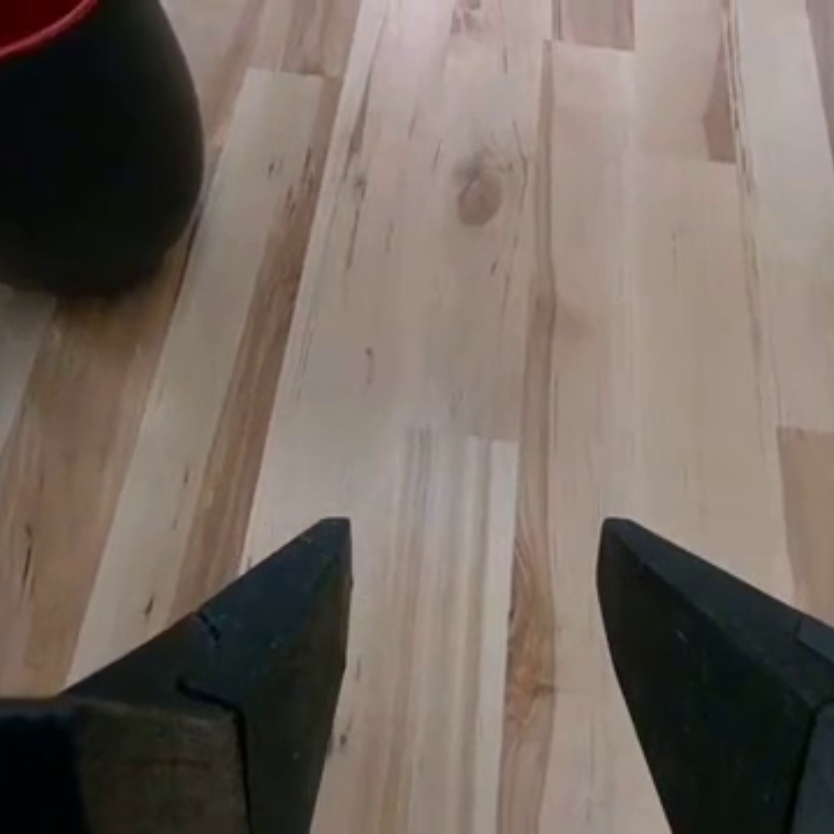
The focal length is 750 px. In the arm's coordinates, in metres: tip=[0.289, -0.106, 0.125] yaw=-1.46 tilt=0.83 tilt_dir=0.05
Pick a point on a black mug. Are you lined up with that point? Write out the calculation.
Black mug: pixel (12, 107)
Going straight down, the gripper lands at: (426, 692)
Offset right in the picture ≈ -0.116 m
Offset up in the picture ≈ 0.134 m
Picture right, in the arm's axes = (cos(yaw), sin(yaw)) = (cos(-1.46), sin(-1.46)) = (0.111, -0.994)
Picture up, in the arm's axes = (-sin(yaw), cos(yaw)) = (0.994, 0.111)
Move = offset right × picture right + offset up × picture up = -0.116 × (0.111, -0.994) + 0.134 × (0.994, 0.111) = (0.120, 0.130) m
New position = tip + move = (0.289, -0.106) + (0.120, 0.130) = (0.409, 0.024) m
Distance to move = √(0.120² + 0.130²) = 0.177 m
Lined up (within 0.02 m)? 0.177 ≥ 0.02, so no
